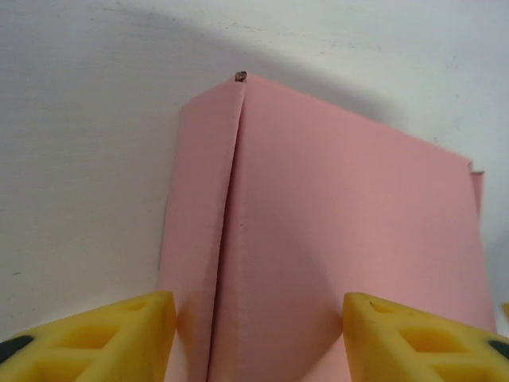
- the paper box near (334, 207) side relative to gripper (left/right): Right.
- wrist cam up-down from the tool axis to the paper box near (334, 207): 2 centimeters up.
- axial distance tip to the paper box near (334, 207): 2 centimeters.
